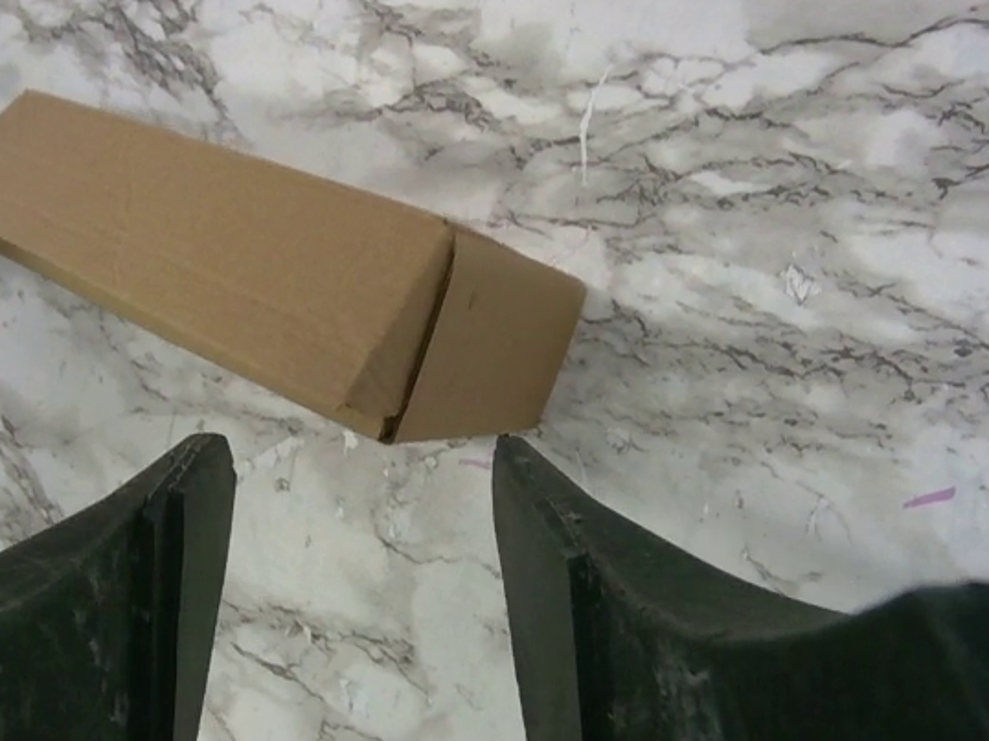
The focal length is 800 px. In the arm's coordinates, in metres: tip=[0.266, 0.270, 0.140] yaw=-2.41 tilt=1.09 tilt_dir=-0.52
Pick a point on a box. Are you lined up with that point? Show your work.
Box: at (375, 311)
Where the gripper would land if lowered vertically: (581, 452)
Offset right in the picture ≈ -0.011 m
Offset up in the picture ≈ 0.031 m
Picture right, in the arm's axes = (cos(yaw), sin(yaw)) = (cos(-2.41), sin(-2.41)) = (-0.744, -0.668)
Picture up, in the arm's axes = (-sin(yaw), cos(yaw)) = (0.668, -0.744)
Move = offset right × picture right + offset up × picture up = -0.011 × (-0.744, -0.668) + 0.031 × (0.668, -0.744) = (0.029, -0.016) m
Goal = tip + move = (0.266, 0.270) + (0.029, -0.016) = (0.295, 0.254) m
Distance to move = √(0.029² + (-0.016)²) = 0.033 m
Lined up (within 0.02 m)? 0.033 ≥ 0.02, so no
